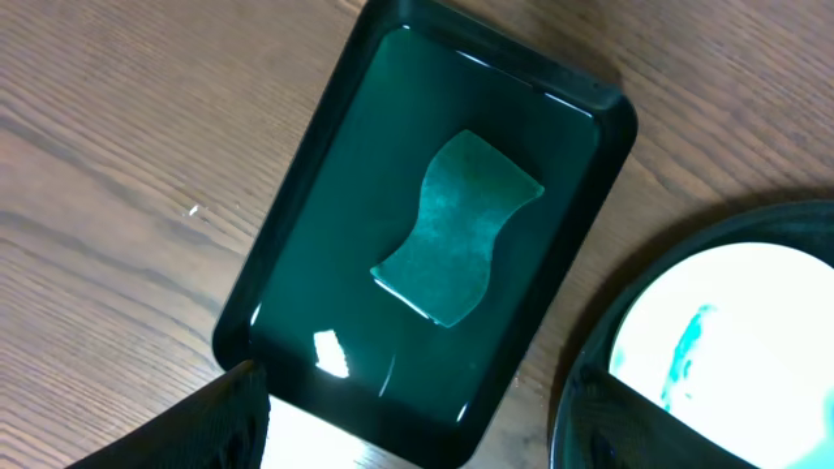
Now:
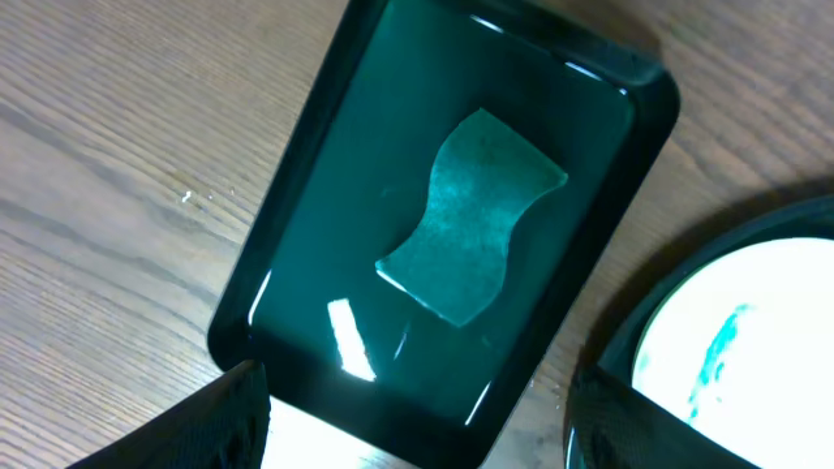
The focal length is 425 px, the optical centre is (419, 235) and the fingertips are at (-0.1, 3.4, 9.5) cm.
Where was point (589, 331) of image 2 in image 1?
[568, 333]
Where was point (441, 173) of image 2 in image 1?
[430, 186]
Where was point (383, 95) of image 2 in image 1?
[379, 118]
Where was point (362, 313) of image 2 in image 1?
[358, 316]
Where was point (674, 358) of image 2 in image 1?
[645, 356]
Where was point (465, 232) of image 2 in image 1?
[453, 239]
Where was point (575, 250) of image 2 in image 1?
[552, 257]
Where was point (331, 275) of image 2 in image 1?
[329, 281]
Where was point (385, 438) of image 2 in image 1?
[379, 436]
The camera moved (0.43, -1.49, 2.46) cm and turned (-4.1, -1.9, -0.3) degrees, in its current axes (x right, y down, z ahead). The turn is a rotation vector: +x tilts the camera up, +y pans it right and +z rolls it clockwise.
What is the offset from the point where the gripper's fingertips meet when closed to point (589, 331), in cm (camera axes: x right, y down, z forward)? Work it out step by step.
Match in image 1: (568, 333)
Lens distortion: small
With the camera's turn undone = (568, 333) rotated by (4.1, 1.9, 0.3) degrees = (581, 303)
Disparity in y = 303 - 331 = -28 px
Pixels from centre = 303 - 235 = 68 px
Depth = (focal length * move down - pixels from centre * move ahead) / disparity = (425 * (-1.49) - 68 * 2.46) / (-28) = (-633.25 - 167.28) / (-28) = -800.53 / (-28) = 28.6 cm
Right of the camera = (x - centre x) * depth / focal length = (589 - 419) * 28.6 / 425 = 11.4 cm
Down from the camera = (y - centre y) * depth / focal length = (331 - 235) * 28.6 / 425 = 6.5 cm
From the fingertips = (right, down, depth) - fingertips = (11.4, 6.5, 28.6) - (-0.1, 3.4, 9.5) = (11.5, 3.1, 19.1) cm
Between the fingers? no
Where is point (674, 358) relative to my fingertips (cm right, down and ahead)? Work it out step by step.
Match in image 1: (645, 356)
Lens distortion: small
With the camera's turn undone = (645, 356) rotated by (4.1, 1.9, 0.3) degrees = (659, 327)
Disparity in y = 327 - 358 = -31 px
Pixels from centre = 327 - 235 = 92 px
Depth = (focal length * move down - pixels from centre * move ahead) / disparity = (425 * (-1.49) - 92 * 2.46) / (-31) = (-633.25 - 226.32) / (-31) = -859.57 / (-31) = 27.7 cm
Right of the camera ~ 16.8 cm
Down from the camera ~ 8.1 cm
From the fingertips = (right, down, depth) - fingertips = (16.8, 8.1, 27.7) - (-0.1, 3.4, 9.5) = (16.9, 4.7, 18.2) cm
Between the fingers? no
